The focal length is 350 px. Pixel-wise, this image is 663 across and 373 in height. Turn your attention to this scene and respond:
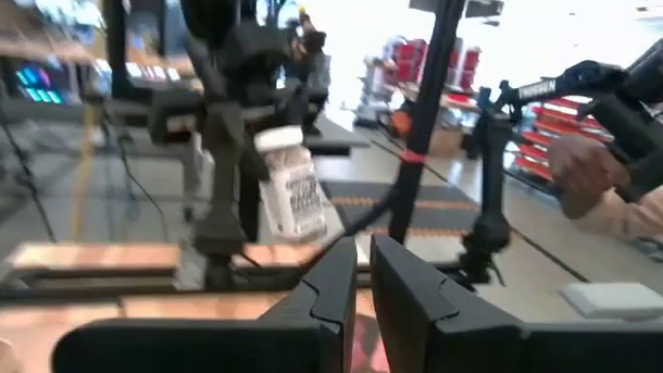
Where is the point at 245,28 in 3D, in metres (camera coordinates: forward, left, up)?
(0.323, 0.079, 0.144)

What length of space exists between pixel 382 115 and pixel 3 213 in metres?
4.14

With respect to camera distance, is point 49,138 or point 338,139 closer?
point 338,139

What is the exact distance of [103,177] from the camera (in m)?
2.66

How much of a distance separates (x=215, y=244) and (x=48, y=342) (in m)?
0.28

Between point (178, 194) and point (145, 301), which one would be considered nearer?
point (145, 301)

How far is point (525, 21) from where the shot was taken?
15.034ft

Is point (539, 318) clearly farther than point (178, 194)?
No

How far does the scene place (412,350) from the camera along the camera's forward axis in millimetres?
67

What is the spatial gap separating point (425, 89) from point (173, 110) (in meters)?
0.47

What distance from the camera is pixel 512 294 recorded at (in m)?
2.18

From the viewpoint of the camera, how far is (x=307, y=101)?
38.2 cm

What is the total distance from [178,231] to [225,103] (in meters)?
2.09

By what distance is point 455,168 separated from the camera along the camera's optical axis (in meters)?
4.50

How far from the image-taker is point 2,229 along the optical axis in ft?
6.40

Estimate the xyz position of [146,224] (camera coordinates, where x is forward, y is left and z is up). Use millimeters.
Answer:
(2177, 1158, -238)

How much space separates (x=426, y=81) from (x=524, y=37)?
4931 mm

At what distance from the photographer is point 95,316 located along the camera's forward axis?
0.59m

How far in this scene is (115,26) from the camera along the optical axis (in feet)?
2.85

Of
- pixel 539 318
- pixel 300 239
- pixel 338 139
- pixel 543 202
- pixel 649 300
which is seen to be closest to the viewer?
pixel 300 239

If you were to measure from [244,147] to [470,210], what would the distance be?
322.9cm

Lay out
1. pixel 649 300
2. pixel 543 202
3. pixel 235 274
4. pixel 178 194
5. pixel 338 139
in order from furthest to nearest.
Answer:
pixel 543 202, pixel 178 194, pixel 338 139, pixel 649 300, pixel 235 274

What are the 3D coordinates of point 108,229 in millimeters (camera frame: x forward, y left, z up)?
(2061, 1327, -258)
